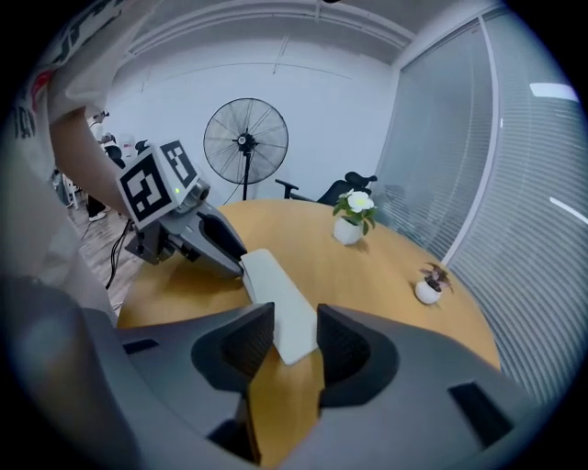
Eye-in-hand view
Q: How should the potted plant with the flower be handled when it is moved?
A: Grip the pot gently, keeping it upright.
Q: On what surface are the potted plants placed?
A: They are placed on a wooden-coloured table with a curved edge.
Q: what is distance between the black standing fan at (245, 143) and the surface at (196, 159)
Use m. Leave out the unit.
A: 1.03
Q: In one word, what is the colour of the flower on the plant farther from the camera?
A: White
Q: Tell me the distance from the viewpoint to the black standing fan at (245, 143). Use m. Leave out the unit.
A: 1.08
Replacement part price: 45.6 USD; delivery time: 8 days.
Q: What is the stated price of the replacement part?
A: 45.6 USD
